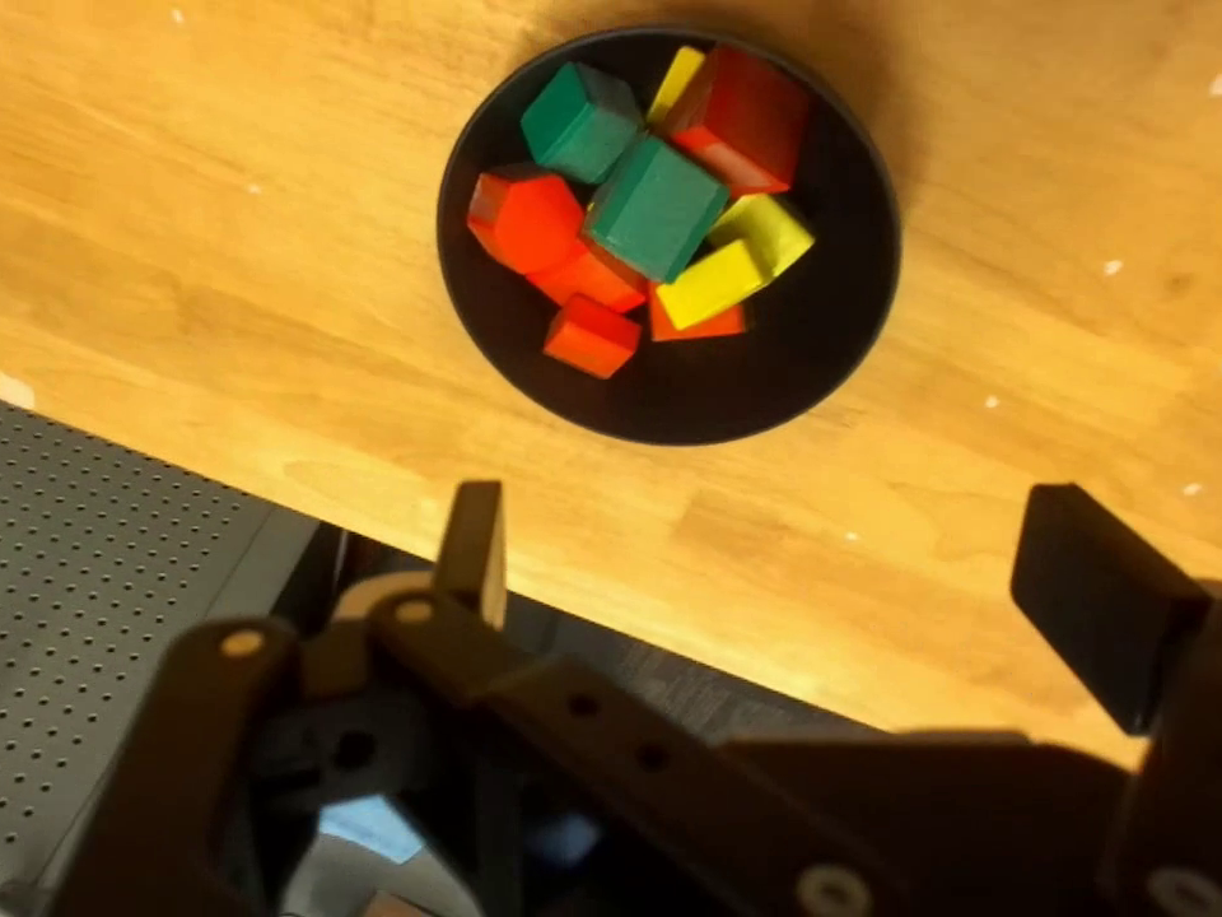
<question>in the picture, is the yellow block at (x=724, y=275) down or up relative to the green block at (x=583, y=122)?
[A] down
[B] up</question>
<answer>[A] down</answer>
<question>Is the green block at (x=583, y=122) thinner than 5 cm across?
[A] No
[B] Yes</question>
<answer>[B] Yes</answer>
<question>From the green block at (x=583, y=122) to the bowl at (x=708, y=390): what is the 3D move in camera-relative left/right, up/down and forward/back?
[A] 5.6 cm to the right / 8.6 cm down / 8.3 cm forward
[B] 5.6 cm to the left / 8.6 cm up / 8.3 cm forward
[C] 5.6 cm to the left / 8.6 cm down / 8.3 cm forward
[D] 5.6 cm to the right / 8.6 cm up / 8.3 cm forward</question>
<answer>[A] 5.6 cm to the right / 8.6 cm down / 8.3 cm forward</answer>
